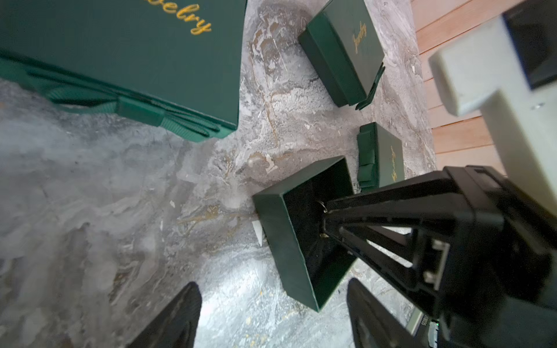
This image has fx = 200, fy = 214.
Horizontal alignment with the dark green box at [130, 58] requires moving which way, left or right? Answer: That's left.
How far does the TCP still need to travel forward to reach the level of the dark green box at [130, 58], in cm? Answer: About 2.2cm along the axis.
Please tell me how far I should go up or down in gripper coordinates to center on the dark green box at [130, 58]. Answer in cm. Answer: Move the gripper 9.2cm up.
